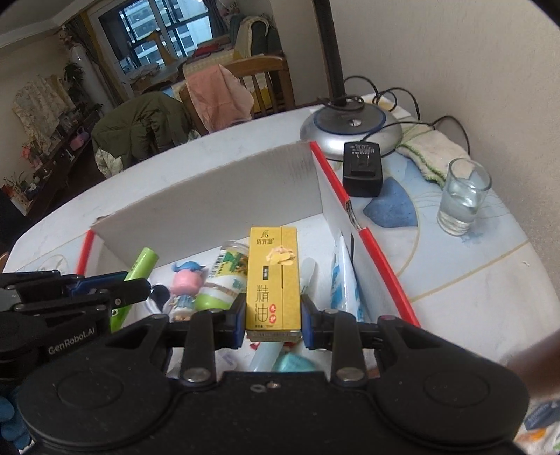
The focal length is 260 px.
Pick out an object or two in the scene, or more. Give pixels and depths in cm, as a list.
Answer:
- yellow carton (272, 276): 14.0 cm

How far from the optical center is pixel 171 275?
12.69 inches

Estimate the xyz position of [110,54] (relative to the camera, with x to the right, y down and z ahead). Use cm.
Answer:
(-296.4, -332.4, 307.6)

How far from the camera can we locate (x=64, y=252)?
1.430ft

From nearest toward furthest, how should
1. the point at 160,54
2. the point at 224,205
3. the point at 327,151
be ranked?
the point at 224,205 → the point at 327,151 → the point at 160,54

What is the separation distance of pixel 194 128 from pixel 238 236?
0.975 metres

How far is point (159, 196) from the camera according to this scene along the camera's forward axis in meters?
0.259

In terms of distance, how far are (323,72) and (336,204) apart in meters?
2.042

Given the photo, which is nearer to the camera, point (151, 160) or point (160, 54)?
point (151, 160)

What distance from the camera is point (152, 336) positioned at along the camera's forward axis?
74 millimetres

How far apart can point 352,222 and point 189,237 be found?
0.203m

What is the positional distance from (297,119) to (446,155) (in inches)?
11.76

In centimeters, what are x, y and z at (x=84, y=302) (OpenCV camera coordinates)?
(-10.7, 3.5, 11.4)

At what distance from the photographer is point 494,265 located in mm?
224

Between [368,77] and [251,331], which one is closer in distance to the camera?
[251,331]

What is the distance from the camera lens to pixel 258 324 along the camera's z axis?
0.411 feet

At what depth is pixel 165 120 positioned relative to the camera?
3.389 feet

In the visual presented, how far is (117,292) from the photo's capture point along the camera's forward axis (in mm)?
147
